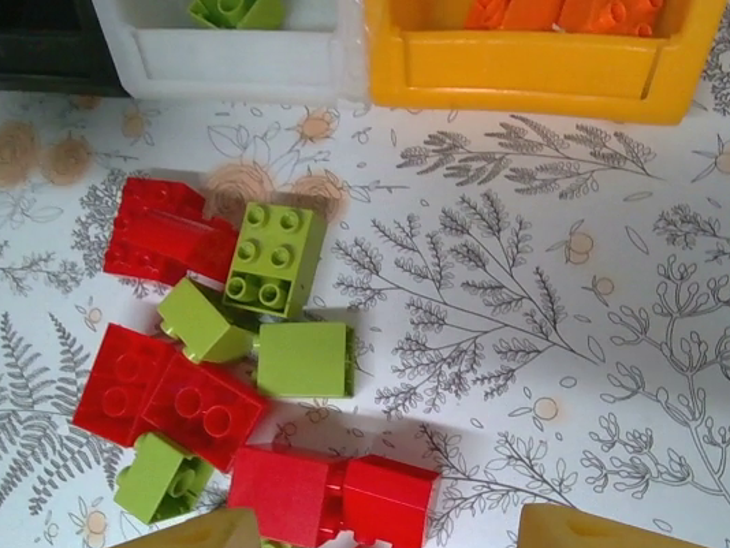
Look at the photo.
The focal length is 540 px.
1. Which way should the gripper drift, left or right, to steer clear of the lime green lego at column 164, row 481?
right
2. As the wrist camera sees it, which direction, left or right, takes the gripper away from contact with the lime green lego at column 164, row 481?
right
